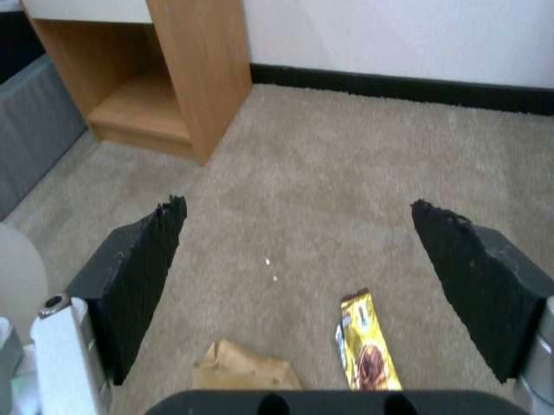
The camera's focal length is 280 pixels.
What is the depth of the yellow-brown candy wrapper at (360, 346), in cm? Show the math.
Real span ≈ 7.2 cm
Edge pixels: (339, 354), (384, 338)
Span in pixels = √((384 − 339)² + (354 − 338)²) = 48 px
Distance from the camera = focal length × real span / span in pixels = 280 × 7.2 / 48 = 42.0 cm
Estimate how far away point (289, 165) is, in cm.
69.8
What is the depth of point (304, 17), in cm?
76.1
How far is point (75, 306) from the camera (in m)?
0.072
